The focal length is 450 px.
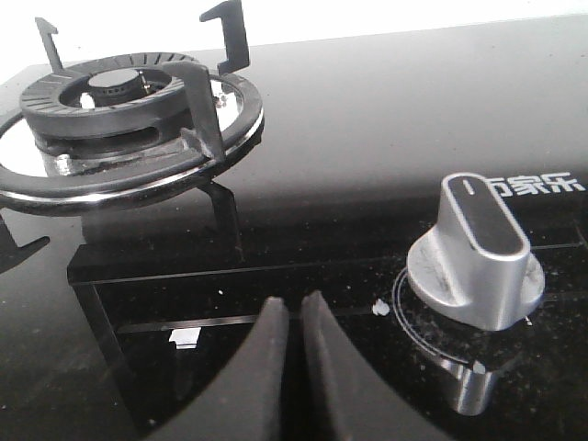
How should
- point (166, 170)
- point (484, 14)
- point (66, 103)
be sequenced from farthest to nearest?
1. point (484, 14)
2. point (66, 103)
3. point (166, 170)

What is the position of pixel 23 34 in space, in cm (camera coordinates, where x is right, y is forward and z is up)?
(-32.2, 53.9, 19.7)

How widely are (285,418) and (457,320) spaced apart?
8.9 cm

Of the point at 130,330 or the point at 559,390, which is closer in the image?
the point at 559,390

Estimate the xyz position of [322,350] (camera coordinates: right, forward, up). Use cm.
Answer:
(0.5, 7.7, -2.6)

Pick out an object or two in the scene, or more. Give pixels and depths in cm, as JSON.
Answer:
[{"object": "silver knob", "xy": [479, 256], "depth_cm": 13.5}]

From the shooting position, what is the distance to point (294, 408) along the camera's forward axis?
8.3cm

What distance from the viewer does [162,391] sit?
0.14 meters

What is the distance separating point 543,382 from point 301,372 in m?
0.09

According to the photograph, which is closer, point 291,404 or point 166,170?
point 291,404

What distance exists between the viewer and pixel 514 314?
142 mm

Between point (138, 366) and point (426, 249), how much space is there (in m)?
0.11

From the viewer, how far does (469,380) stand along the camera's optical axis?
13.7 centimetres

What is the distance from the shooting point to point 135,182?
247 mm

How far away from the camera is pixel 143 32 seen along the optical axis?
0.57 metres

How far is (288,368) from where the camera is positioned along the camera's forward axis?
0.09m

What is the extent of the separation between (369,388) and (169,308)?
0.422 feet

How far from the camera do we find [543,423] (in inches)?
4.93
